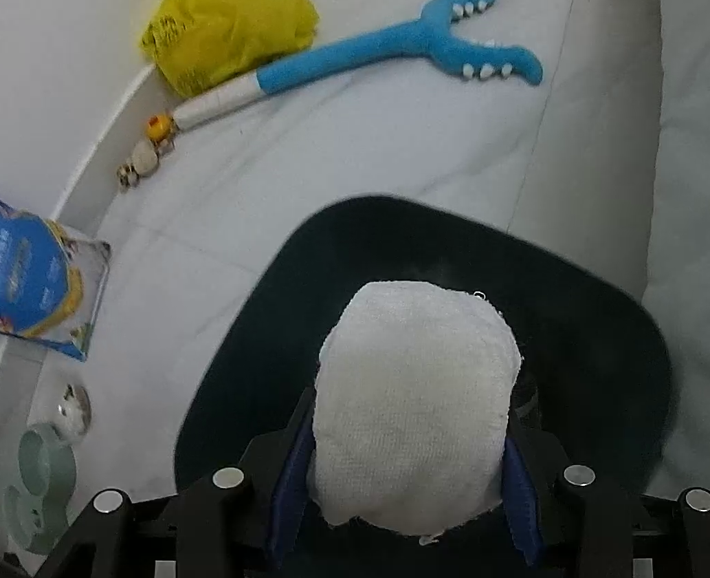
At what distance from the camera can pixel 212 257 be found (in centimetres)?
60.1

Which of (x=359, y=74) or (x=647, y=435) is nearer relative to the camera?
(x=647, y=435)

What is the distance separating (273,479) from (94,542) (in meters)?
0.041

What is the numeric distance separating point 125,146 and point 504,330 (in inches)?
32.11

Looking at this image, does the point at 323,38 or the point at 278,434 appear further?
the point at 323,38

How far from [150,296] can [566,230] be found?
0.605 meters

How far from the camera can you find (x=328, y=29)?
71.0cm

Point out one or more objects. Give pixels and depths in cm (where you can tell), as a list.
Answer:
- blue plush toy (405, 49): 60.5 cm
- blue snack bag (9, 273)
- dark teal trash bin (604, 318): 19.0 cm
- yellow plastic bag (229, 15): 58.9 cm

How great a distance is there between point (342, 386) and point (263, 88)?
673 millimetres

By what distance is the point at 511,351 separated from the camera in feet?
0.342

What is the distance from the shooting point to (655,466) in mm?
145

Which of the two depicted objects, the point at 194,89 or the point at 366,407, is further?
the point at 194,89

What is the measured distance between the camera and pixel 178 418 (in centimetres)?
53.8

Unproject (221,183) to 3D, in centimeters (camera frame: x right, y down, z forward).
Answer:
(-21.7, -16.7, 64.2)

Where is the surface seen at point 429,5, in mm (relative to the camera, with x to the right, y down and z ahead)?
(116, -499, 615)

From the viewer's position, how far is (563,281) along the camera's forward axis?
0.633 ft

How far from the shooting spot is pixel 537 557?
5.9cm

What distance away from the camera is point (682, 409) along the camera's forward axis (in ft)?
0.467
